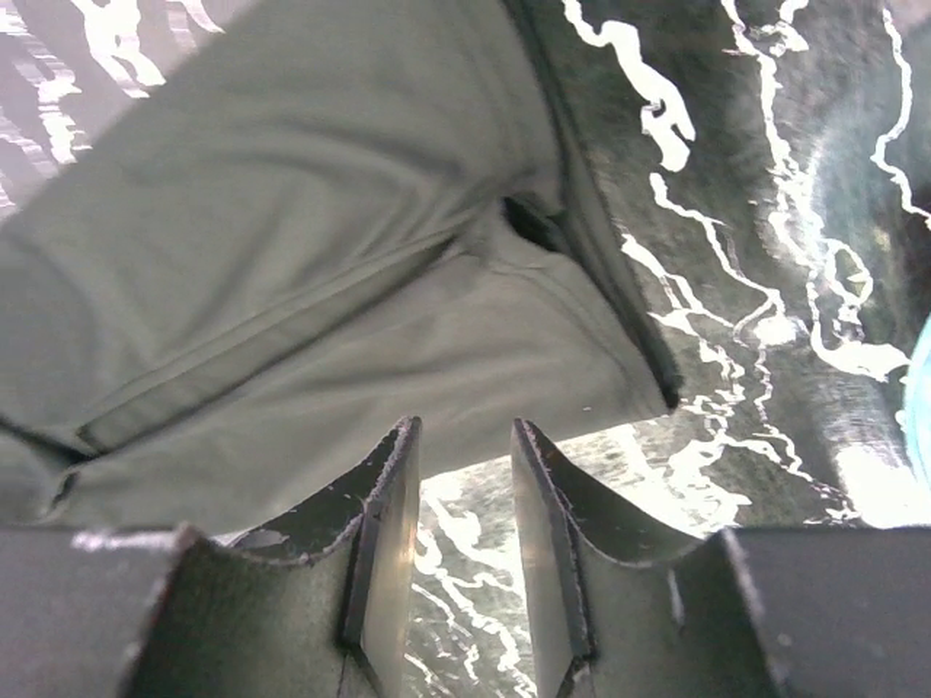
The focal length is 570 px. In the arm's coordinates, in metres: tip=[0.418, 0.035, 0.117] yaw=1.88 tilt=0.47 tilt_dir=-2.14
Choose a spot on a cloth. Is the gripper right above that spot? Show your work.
Cloth: at (280, 268)
Where the gripper would land: (541, 288)
Gap right in the image: about -0.128 m
Gap up in the image: about -0.007 m (measured parallel to the ground, though from here the point appears above the landing spot)
Image right, in the arm's axes = (cos(yaw), sin(yaw)) = (cos(1.88), sin(1.88)) = (-0.304, 0.953)
Image up, in the arm's axes = (-sin(yaw), cos(yaw)) = (-0.953, -0.304)
Move = gap right * image right + gap up * image up = -0.128 * (-0.304, 0.953) + (-0.007) * (-0.953, -0.304) = (0.046, -0.120) m
Goal = tip + move = (0.418, 0.035) + (0.046, -0.120) = (0.464, -0.085) m
Length of the move = sqrt(0.046^2 + (-0.120)^2) = 0.129 m
Lined up (within 0.02 m)? 0.129 >= 0.02, so no
